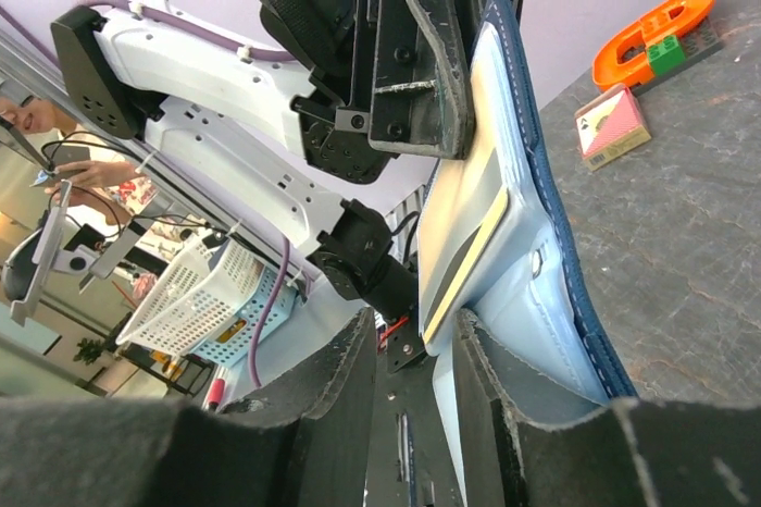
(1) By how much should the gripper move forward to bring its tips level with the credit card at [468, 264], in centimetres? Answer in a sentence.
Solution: For the fingertips to be even with the credit card at [468, 264], the arm must advance 1 cm.
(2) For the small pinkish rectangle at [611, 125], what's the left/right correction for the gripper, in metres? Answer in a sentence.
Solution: Seen from the wrist camera, the small pinkish rectangle at [611, 125] is offset from the fingertips by 0.20 m to the right.
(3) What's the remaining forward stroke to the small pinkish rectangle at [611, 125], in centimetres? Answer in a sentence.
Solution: The forward offset of the small pinkish rectangle at [611, 125] from the gripper's fingertips along the gripper's axis is 34 cm.
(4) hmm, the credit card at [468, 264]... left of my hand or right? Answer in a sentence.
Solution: In this image, the credit card at [468, 264] sits on the gripper's right.
